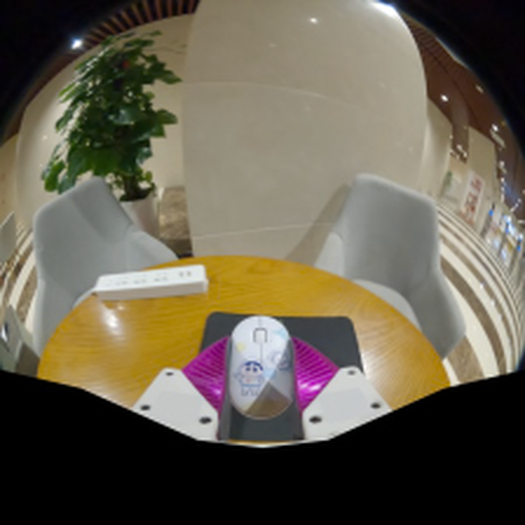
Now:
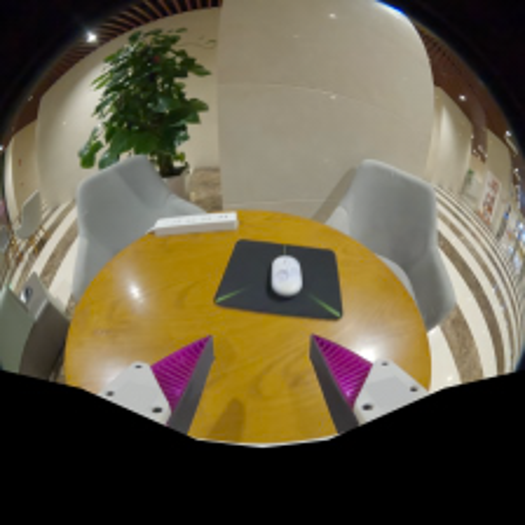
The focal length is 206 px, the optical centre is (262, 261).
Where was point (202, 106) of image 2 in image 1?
[171, 119]
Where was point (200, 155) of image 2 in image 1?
[170, 173]
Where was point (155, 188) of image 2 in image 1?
[114, 218]
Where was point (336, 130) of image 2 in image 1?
[326, 140]
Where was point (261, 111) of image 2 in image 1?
[236, 117]
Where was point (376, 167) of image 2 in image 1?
[373, 183]
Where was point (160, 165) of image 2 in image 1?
[125, 186]
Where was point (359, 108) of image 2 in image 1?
[352, 114]
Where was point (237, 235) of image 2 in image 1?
[209, 302]
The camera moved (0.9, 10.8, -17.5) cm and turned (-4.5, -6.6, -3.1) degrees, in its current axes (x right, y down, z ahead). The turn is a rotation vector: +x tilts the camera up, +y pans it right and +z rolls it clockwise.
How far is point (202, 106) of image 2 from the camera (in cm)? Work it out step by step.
Match in image 1: (171, 119)
Lens distortion: too large to triangulate
Depth: about 121.0 cm
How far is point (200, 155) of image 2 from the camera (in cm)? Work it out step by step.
Match in image 1: (170, 173)
Lens distortion: too large to triangulate
Depth: about 309.6 cm
